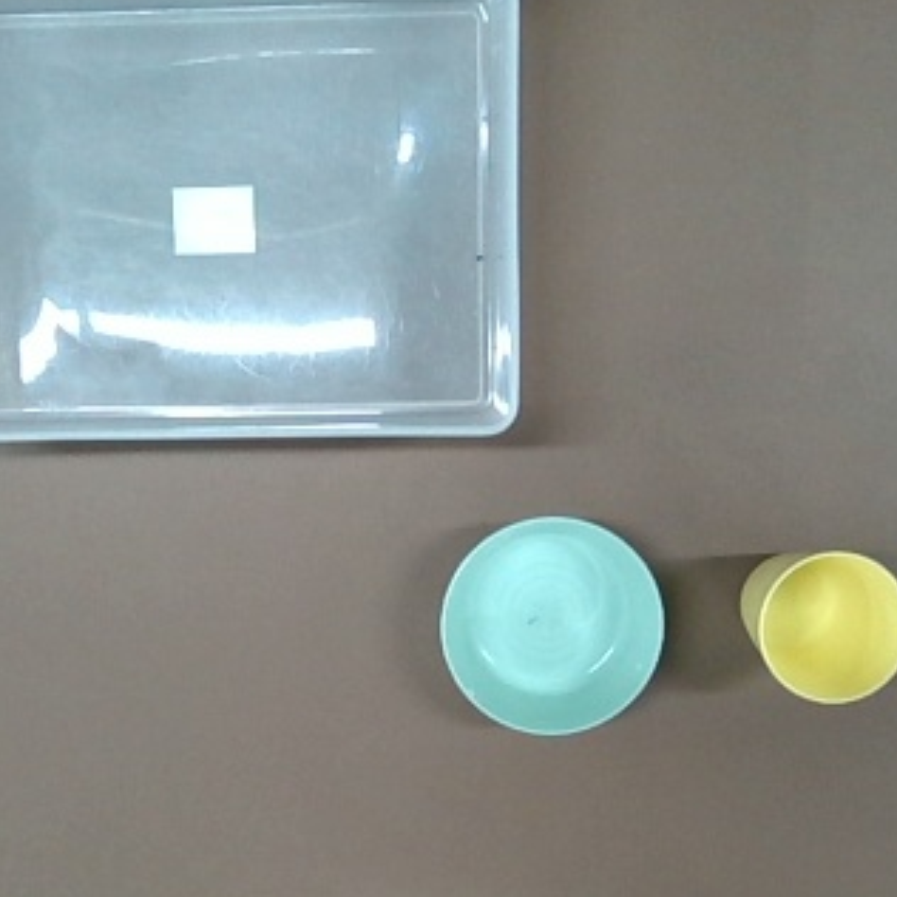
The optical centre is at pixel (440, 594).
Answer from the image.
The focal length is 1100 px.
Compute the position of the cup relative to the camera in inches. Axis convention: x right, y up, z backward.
(8.4, -0.7, -23.6)
